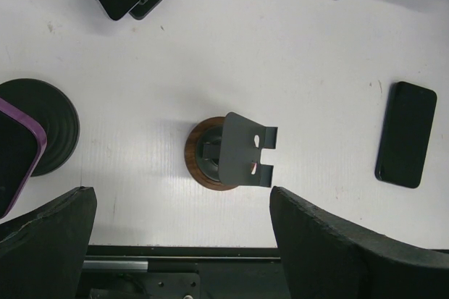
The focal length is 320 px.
If a printed copy of the photo were rotated by 180 degrees once, where would the flat phone be, left or right?
Options: right | left
left
Which answer, right or left, is the mistaken side of the gripper where the flat phone sits in the camera view?
Options: left | right
left
Which half of the photo, right or left, would you crop off to keep the black stand seen at (51, 122)?
Options: left | right
right
